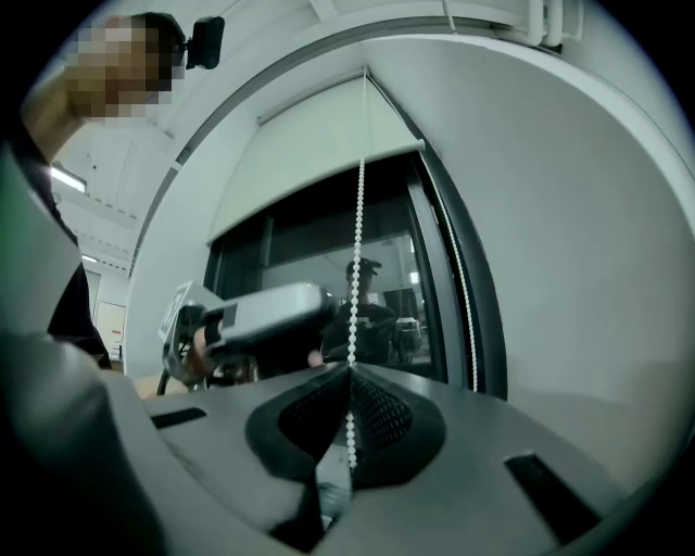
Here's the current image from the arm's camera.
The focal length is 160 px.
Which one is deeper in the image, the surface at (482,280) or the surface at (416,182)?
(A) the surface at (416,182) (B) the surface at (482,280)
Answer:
A
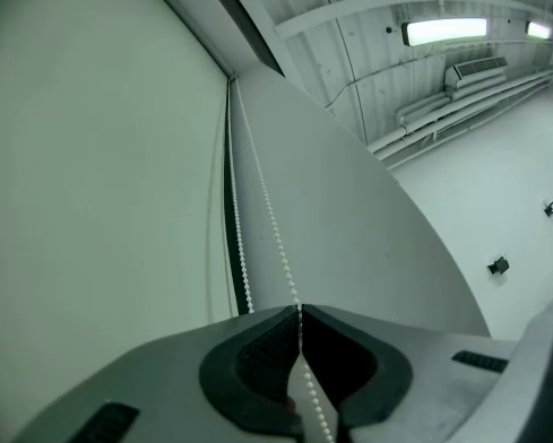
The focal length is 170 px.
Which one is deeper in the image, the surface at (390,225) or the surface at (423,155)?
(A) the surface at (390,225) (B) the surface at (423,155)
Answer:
B
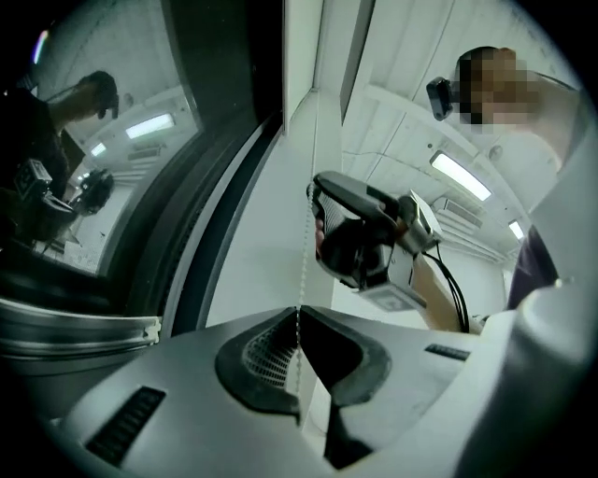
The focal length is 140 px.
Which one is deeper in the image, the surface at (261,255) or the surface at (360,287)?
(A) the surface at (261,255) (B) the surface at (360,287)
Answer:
A
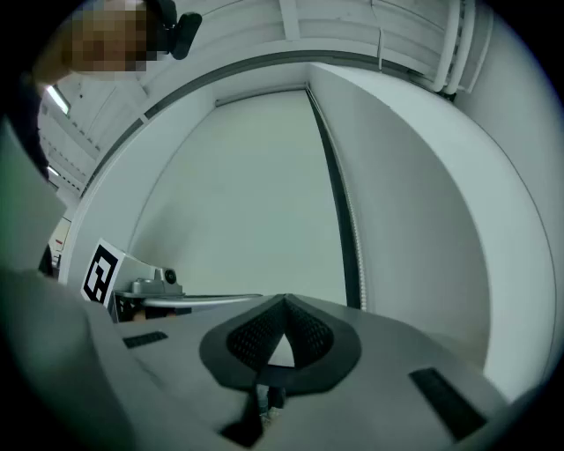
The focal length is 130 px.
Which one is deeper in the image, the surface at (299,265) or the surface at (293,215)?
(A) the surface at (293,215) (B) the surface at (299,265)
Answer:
A
